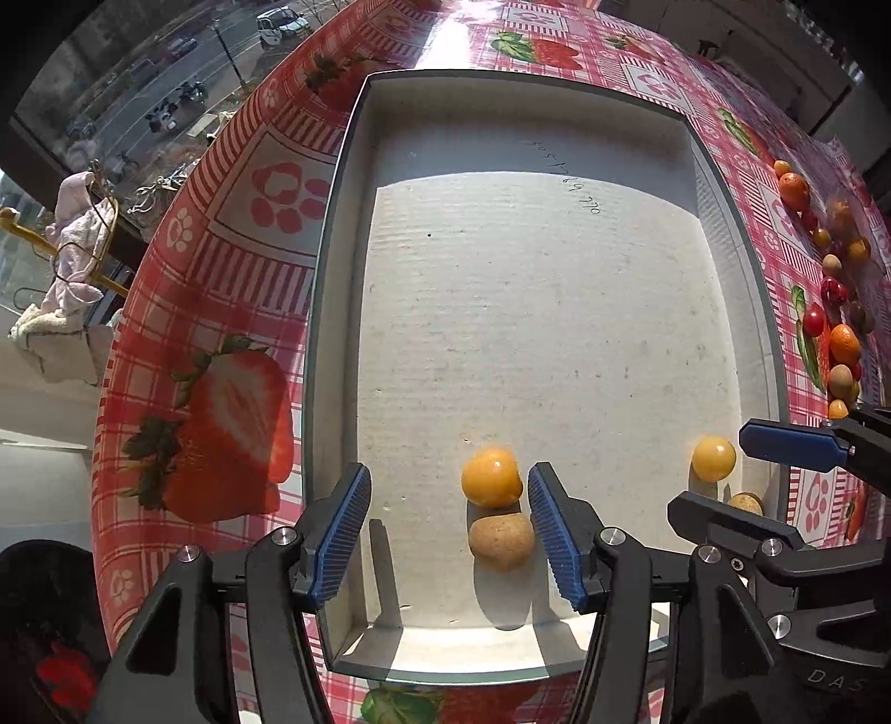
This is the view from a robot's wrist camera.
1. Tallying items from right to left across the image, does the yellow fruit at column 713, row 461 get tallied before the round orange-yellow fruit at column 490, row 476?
yes
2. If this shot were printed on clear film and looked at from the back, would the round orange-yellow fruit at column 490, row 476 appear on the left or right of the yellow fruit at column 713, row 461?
right
